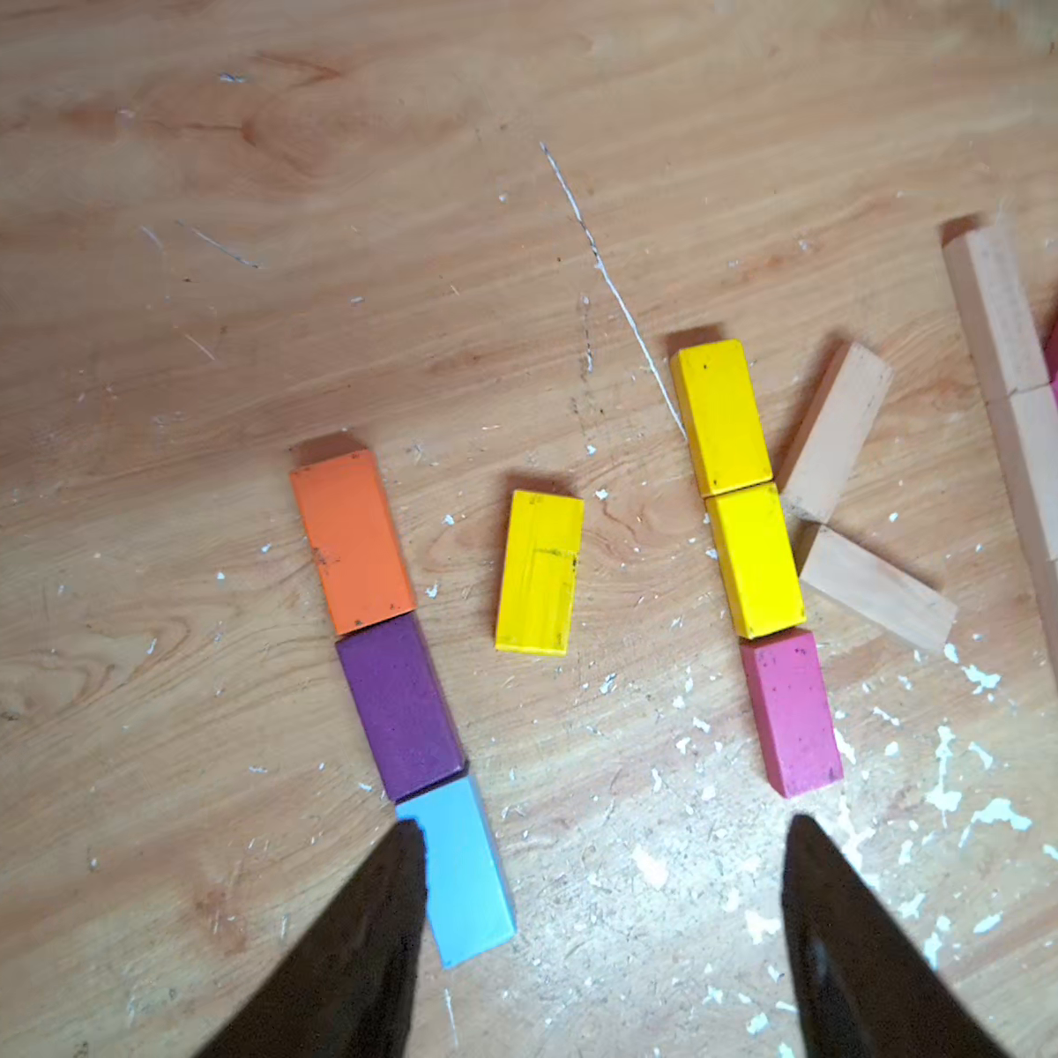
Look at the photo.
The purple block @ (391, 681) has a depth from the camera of 22 cm.
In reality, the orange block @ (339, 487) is 3 cm wide.
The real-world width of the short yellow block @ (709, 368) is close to 3 cm.
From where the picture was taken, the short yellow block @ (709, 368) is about 25 cm away.
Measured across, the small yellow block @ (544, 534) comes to 3 cm.
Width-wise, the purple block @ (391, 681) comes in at 3 cm.
